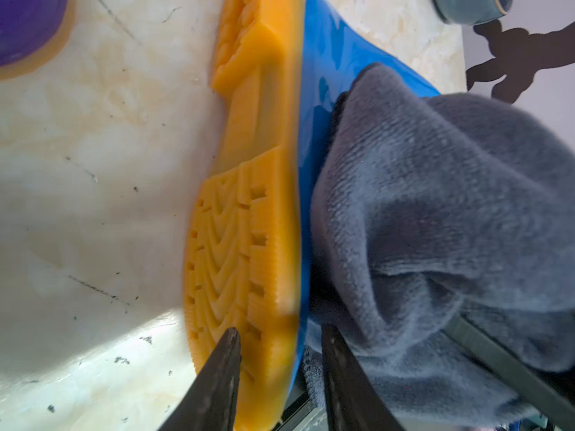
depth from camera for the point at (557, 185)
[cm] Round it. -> 8 cm
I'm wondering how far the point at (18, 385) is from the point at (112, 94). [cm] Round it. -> 14 cm
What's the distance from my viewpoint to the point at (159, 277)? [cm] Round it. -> 14 cm
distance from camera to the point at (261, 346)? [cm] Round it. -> 9 cm
